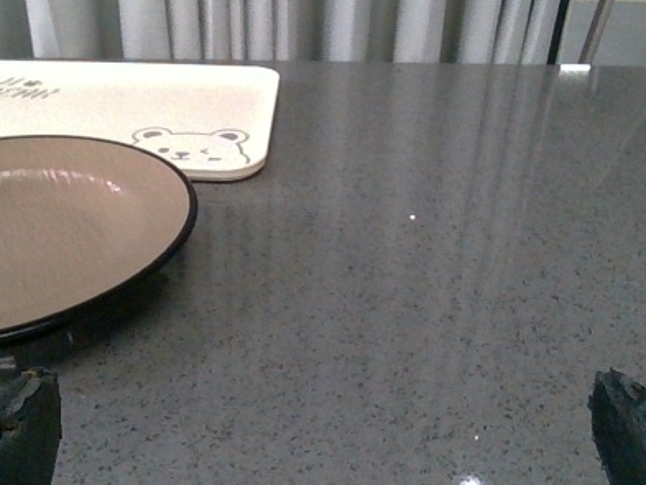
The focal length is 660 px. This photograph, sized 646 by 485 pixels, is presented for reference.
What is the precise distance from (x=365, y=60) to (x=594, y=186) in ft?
1.26

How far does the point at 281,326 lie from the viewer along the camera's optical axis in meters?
0.35

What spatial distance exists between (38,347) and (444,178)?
13.12 inches

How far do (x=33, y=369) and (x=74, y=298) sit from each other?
5.4 cm

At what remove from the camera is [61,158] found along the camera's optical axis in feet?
1.39

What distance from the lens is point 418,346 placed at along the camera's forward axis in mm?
345

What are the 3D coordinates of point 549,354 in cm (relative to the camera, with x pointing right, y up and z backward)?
(11.5, -5.7, -34.6)

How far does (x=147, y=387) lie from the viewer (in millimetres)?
304

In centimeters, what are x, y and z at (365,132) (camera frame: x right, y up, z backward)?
(3.8, 10.1, -60.9)

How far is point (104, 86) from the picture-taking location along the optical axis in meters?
0.68

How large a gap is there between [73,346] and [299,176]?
0.802 ft

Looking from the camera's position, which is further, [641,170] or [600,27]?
[600,27]

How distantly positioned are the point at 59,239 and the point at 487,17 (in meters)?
0.61

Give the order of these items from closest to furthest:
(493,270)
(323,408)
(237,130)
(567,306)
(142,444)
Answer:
(142,444) < (323,408) < (567,306) < (493,270) < (237,130)

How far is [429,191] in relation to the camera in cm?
50.7

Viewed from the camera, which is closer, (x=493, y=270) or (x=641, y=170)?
(x=493, y=270)

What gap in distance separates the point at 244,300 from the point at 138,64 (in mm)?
456

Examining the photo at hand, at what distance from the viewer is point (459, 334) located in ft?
1.17

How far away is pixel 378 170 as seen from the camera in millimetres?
536

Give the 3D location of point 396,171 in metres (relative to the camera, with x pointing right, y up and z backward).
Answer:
(0.058, 0.057, -0.535)

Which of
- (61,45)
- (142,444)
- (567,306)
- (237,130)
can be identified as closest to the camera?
(142,444)

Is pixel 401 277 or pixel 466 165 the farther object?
pixel 466 165

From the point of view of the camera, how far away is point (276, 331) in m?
0.35
